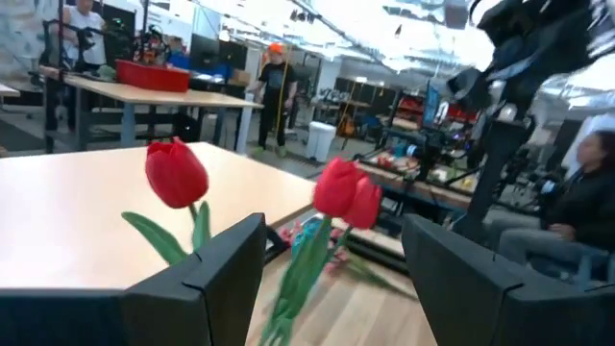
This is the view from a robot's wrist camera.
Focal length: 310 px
Q: Using depth, how far is the spot at pixel (160, 234) from the spot at pixel (212, 90)?
A: 431 centimeters
Q: Tell me the distance from the camera to the spot at pixel (212, 90).
A: 417 centimeters
Q: Please compare the spot at pixel (83, 325) and the spot at pixel (19, 77) and say which is nearer to the camera.
A: the spot at pixel (83, 325)
Q: the spot at pixel (459, 104) further from lens than the spot at pixel (271, 19)
Answer yes or no.
A: no
Q: Is the spot at pixel (160, 234) further back in the scene than the spot at pixel (288, 14)? Answer yes or no.
A: no
Q: Report the point-to-point distance between the spot at pixel (271, 19) and the spot at pixel (19, 77).
A: 375 centimeters
Q: How far is the spot at pixel (459, 104) located from the spot at pixel (288, 14)?
A: 591 centimeters
